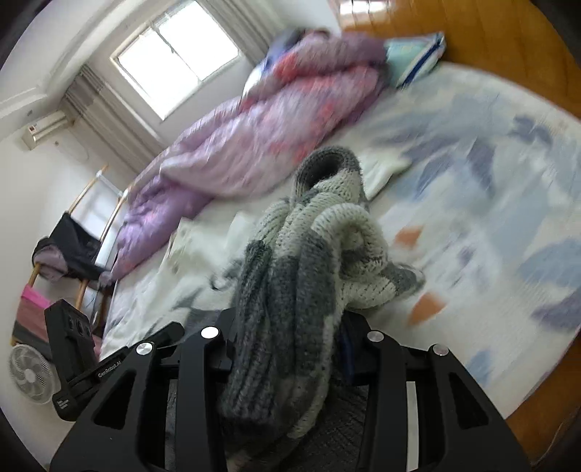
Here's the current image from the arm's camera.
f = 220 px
Q1. The point at x=234, y=78 and the sweater near x=320, y=254: which of them is farther from the lens?
A. the point at x=234, y=78
B. the sweater near x=320, y=254
A1. A

Q2. Do you think the point at x=214, y=352 or the point at x=142, y=181 is closer to the camera?
A. the point at x=214, y=352
B. the point at x=142, y=181
A2. A

Q3. what depth is the point at x=215, y=353 at
A. 116 millimetres
B. 72 millimetres
A3. B

